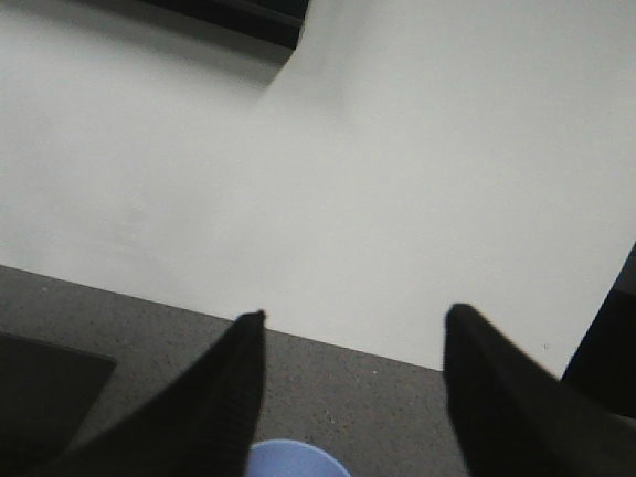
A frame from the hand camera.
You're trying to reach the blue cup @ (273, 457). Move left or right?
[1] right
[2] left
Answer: [2] left
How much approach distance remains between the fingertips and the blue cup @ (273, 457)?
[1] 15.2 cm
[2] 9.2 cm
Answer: [1] 15.2 cm
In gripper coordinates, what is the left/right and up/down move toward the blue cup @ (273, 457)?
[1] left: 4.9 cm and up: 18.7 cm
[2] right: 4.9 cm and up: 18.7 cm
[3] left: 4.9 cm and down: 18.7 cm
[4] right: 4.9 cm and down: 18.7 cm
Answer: [3] left: 4.9 cm and down: 18.7 cm
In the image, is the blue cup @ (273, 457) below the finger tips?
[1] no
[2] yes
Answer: [2] yes
